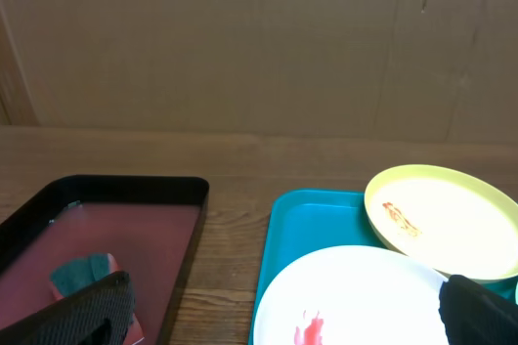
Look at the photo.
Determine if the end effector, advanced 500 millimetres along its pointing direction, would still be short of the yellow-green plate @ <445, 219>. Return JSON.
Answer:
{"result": false}
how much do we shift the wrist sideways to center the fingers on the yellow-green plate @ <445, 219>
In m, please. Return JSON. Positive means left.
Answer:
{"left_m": -0.192}
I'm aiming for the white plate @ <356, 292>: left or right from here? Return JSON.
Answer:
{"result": "right"}
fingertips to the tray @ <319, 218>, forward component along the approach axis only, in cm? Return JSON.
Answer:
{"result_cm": 26.1}
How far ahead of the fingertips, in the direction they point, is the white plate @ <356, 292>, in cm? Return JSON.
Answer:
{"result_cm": 14.3}
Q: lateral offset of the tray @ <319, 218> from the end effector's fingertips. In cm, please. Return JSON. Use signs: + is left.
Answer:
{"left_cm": -3.8}
